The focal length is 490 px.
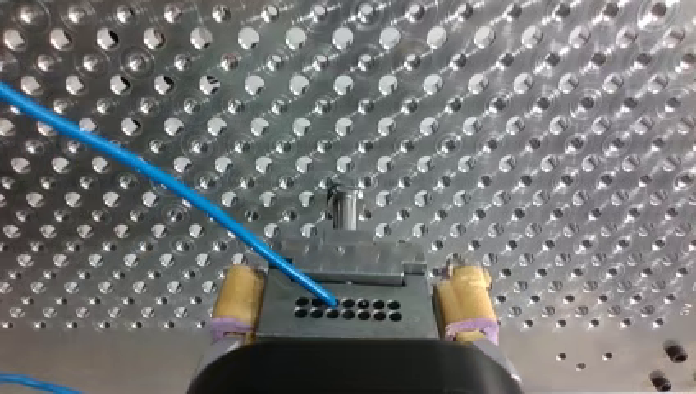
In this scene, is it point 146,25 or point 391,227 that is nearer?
point 146,25

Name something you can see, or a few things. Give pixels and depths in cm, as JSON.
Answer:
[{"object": "connector", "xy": [353, 284], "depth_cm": 16.3}]

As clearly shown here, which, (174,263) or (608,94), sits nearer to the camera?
(608,94)

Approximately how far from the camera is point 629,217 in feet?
0.87

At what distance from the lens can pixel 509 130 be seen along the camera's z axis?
0.24 metres

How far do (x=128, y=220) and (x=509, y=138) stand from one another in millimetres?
202

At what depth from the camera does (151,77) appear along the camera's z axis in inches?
8.78

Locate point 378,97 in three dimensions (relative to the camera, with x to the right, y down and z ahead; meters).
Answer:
(0.013, -0.052, 0.229)

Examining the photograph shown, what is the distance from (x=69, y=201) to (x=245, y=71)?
0.400 ft

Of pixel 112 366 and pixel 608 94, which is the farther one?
pixel 112 366

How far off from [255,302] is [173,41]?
0.413 feet

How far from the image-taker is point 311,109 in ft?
0.76

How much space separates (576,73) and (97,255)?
0.27 metres

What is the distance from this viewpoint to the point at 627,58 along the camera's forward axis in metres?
0.22

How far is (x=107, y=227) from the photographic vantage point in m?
0.27

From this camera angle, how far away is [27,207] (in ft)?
0.86

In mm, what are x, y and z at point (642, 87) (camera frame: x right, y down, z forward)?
(134, -56, 227)

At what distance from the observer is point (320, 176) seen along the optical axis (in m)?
0.25
